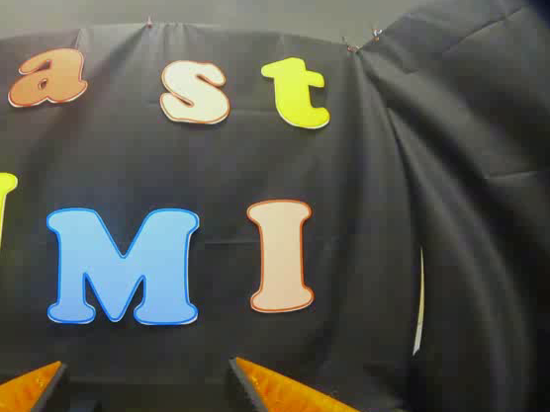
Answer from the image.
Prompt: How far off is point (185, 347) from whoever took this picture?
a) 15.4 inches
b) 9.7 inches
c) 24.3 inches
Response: c

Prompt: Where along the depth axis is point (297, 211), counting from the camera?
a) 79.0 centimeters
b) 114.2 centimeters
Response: a

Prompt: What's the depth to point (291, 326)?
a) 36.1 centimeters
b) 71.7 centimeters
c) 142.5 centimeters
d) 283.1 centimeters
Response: b

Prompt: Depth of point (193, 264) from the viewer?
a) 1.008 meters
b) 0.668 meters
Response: b

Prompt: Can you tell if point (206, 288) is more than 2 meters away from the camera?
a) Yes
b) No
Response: b

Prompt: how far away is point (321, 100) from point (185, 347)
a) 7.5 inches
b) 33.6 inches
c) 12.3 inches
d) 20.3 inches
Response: b

